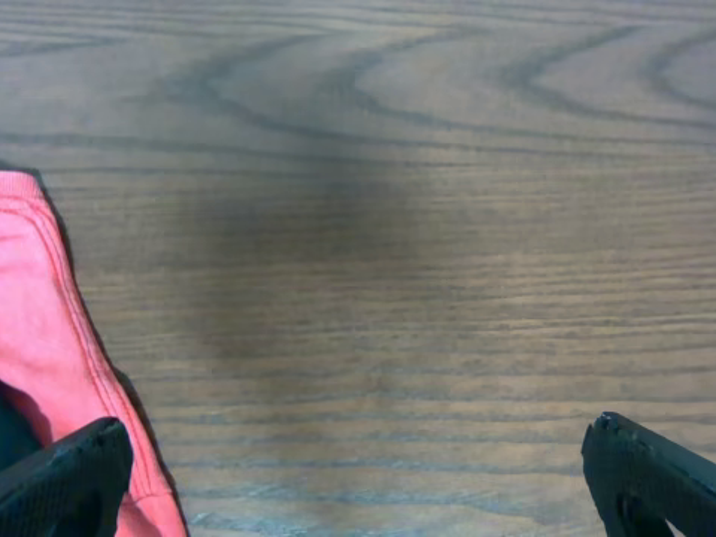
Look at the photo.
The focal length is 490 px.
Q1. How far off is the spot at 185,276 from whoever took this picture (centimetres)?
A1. Its depth is about 25.0 centimetres.

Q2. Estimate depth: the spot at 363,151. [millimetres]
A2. Roughly 279 millimetres.

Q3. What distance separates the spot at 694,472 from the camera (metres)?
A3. Estimated at 0.068 metres.

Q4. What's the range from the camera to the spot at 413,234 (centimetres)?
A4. 26.6 centimetres from the camera.

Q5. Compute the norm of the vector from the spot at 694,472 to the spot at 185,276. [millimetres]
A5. 229 millimetres

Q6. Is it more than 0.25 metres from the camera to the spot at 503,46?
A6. Yes

